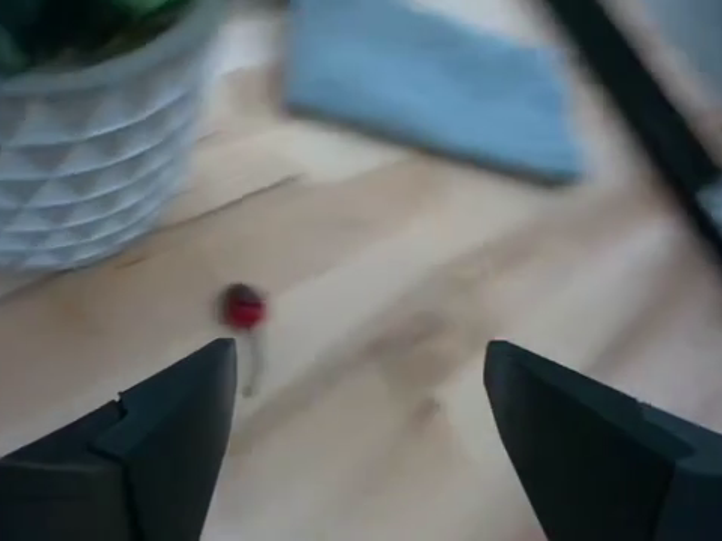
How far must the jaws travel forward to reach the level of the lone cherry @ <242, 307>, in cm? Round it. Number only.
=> 11
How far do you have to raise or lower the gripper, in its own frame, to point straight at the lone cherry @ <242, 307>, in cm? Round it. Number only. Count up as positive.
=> -4
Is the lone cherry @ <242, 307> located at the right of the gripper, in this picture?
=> No.
